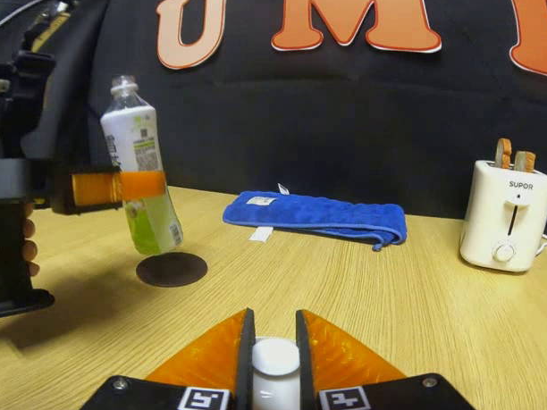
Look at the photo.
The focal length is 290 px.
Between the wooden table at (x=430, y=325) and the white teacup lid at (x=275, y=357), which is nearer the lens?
white teacup lid

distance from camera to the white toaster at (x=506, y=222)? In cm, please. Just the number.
27.0

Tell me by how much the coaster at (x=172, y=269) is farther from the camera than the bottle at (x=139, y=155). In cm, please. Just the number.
10.2

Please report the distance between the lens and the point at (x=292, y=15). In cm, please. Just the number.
48.2

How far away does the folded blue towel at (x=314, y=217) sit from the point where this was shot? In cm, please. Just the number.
48.4

